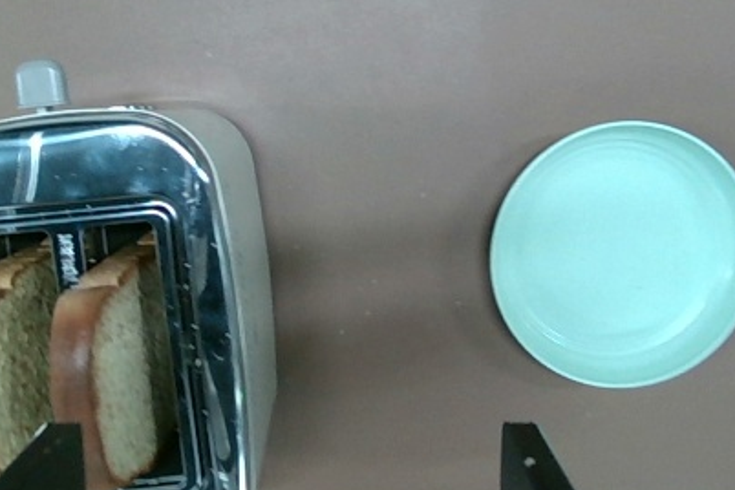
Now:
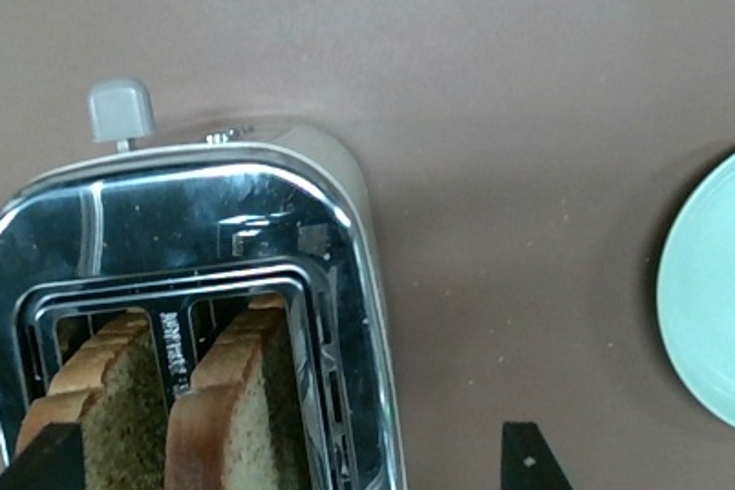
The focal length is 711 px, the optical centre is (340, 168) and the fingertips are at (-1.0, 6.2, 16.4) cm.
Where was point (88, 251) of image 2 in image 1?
[5, 185]
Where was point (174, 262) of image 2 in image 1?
[70, 195]
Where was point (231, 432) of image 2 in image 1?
[103, 318]
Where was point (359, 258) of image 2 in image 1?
[211, 199]
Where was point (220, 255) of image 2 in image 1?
[105, 190]
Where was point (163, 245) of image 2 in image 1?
[62, 182]
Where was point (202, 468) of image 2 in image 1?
[77, 339]
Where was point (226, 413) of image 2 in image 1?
[100, 303]
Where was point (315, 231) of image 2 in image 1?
[177, 175]
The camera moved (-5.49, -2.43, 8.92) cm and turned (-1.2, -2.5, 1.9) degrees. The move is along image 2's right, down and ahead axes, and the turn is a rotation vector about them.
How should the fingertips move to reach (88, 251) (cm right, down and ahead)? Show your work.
In image 1: (5, 185)
Lens distortion: small
Corrected for the turn = (5, 185) rotated by (1.2, 2.5, -1.9) degrees = (43, 180)
Shift in y = 180 - 251 = -71 px
Pixels from centre = 180 - 168 = 12 px
Depth = (focal length · move down - pixels from centre · move ahead) / shift = (711 · (-2.43) - 12 · 8.92) / (-71) = (-1727.73 - 107.04) / (-71) = -1834.77 / (-71) = 25.8 cm
Right of the camera = (x - centre x) · depth / focal length = (88 - 340) · 25.8 / 711 = -9.1 cm
Down from the camera = (y - centre y) · depth / focal length = (251 - 168) · 25.8 / 711 = 3.0 cm
From the fingertips = (right, down, depth) - fingertips = (-9.1, 3.0, 25.8) - (-1.0, 6.2, 16.4) = (-8.1, -3.2, 9.4) cm
Between the fingers? no
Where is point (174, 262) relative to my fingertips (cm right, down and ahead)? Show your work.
In image 1: (70, 195)
Lens distortion: small
Corrected for the turn = (70, 195) rotated by (1.2, 2.5, -1.9) degrees = (106, 188)
Shift in y = 188 - 262 = -74 px
Pixels from centre = 188 - 168 = 20 px
Depth = (focal length · move down - pixels from centre · move ahead) / shift = (711 · (-2.43) - 20 · 8.92) / (-74) = (-1727.73 - 178.4) / (-74) = -1906.13 / (-74) = 25.8 cm
Right of the camera = (x - centre x) · depth / focal length = (174 - 340) · 25.8 / 711 = -6.0 cm
Down from the camera = (y - centre y) · depth / focal length = (262 - 168) · 25.8 / 711 = 3.4 cm
From the fingertips = (right, down, depth) - fingertips = (-6.0, 3.4, 25.8) - (-1.0, 6.2, 16.4) = (-5.0, -2.8, 9.4) cm
Between the fingers? no
